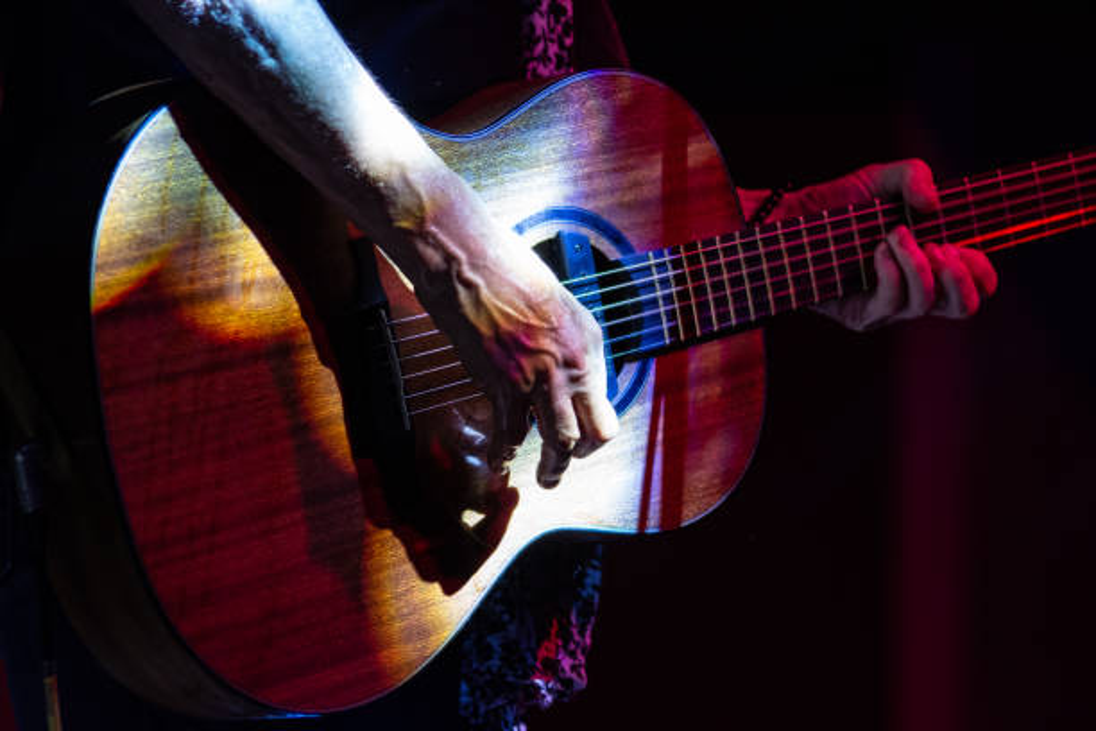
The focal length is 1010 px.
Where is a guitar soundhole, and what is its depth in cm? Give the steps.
Pixel: (618, 309)
Edge pixels: (599, 249), (620, 371)
Size in pixels = sqrt((620 - 599)**2 + (371 - 249)**2) = 124 px
Actual size ~ 9.6 cm
Depth = focal length * actual size / size in pixels = 1010 * 9.6 / 124 = 78.2 cm
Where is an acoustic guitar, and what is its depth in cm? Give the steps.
Pixel: (319, 466)
Edge pixels: (54, 559), (1093, 158)
Size in pixels = sqrt((1093 - 54)**2 + (559 - 158)**2) = 1114 px
Actual size ~ 76.5 cm
Depth = focal length * actual size / size in pixels = 1010 * 76.5 / 1114 = 69.4 cm
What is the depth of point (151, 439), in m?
0.619
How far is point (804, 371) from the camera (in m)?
1.122
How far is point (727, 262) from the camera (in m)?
0.809
